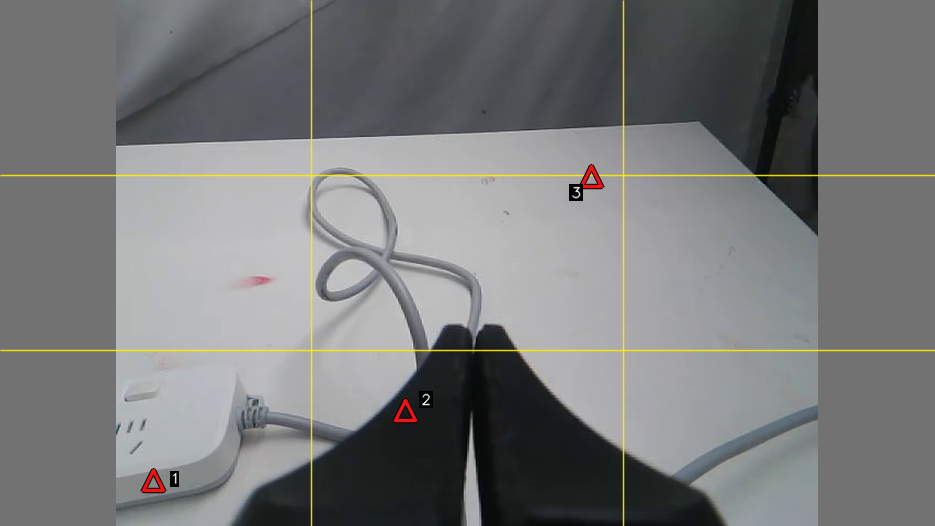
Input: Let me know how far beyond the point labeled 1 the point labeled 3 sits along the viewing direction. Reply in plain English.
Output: Relative to the point labeled 1, the point labeled 3 is further back by 314 millimeters.
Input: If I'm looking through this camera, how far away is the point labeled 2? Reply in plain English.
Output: The distance between the lens and the point labeled 2 is 79 millimeters.
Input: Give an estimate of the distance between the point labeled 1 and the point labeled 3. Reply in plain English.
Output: The direct distance between the point labeled 1 and the point labeled 3 works out to 463 millimeters.
